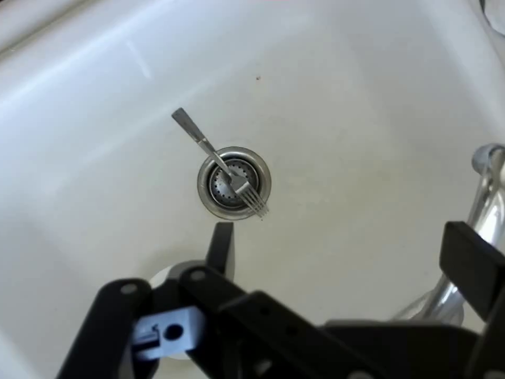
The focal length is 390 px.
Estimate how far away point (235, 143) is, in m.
0.59
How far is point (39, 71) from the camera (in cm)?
36.8
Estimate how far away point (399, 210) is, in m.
0.61
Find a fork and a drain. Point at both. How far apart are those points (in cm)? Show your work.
Fork: at (246, 192), depth ≈ 60.0 cm
Drain: at (220, 200), depth ≈ 59.5 cm
Offset across the image ≈ 4.1 cm
Depth offset = 60.0 − 59.5 = 0.5 cm
Distance = √(offset across the image² + depth offset²) = √(4.1² + 0.5²) = 4.1 cm
